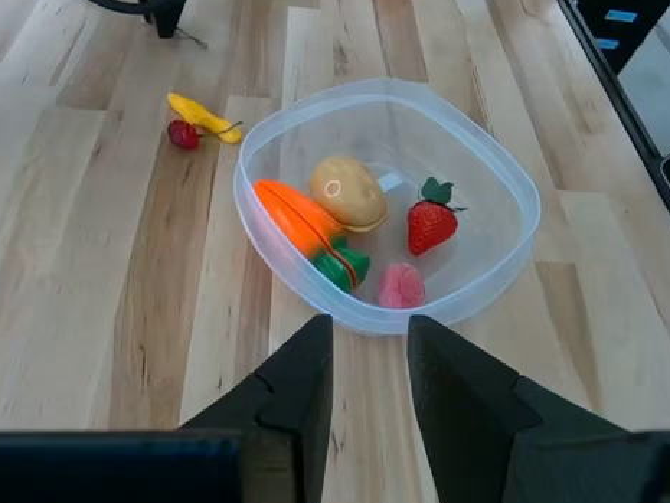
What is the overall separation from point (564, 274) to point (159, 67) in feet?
1.177

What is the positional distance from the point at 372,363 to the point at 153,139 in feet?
0.752

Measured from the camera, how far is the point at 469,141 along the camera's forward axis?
33.0cm

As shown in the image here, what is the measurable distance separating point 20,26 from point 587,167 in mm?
497

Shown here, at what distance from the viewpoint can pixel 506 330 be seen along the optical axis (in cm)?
29.5

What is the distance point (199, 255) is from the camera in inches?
11.73

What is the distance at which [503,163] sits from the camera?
317mm

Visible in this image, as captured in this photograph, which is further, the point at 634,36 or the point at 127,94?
the point at 634,36

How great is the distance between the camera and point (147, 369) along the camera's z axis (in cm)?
25.4

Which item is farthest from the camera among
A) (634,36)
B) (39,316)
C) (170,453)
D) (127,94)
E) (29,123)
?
(634,36)

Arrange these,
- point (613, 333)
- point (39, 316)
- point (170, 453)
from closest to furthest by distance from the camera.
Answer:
point (170, 453), point (39, 316), point (613, 333)

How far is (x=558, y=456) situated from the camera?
49 mm

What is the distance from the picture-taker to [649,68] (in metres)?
2.230

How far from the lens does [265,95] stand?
1.279 ft

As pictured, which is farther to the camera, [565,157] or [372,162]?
[565,157]

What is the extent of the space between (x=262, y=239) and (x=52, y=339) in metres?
0.129

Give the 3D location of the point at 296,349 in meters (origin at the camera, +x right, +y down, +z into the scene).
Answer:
(-0.007, 0.018, 0.085)

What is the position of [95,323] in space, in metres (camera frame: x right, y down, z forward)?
(-0.136, 0.041, 0.265)

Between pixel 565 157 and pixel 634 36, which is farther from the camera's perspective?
pixel 634 36

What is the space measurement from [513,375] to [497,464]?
0.66 inches

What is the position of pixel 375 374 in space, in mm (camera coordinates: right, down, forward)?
(23, 70, 267)

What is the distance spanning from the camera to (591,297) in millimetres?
317
